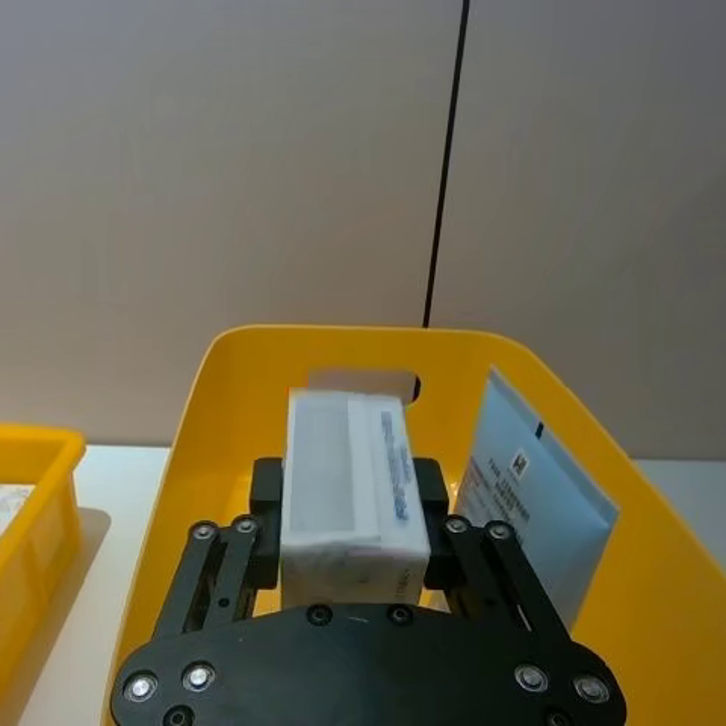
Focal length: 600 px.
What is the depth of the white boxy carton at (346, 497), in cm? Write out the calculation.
True size ≈ 3.5 cm
Endpoints: (283, 497), (419, 497)
Size in the image = 419 − 283 = 136 px
Depth = focal length × true size ÷ size in the image = 600 × 3.5 ÷ 136 = 15.4 cm
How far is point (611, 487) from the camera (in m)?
0.277
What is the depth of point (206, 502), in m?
0.322
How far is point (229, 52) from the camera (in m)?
0.347
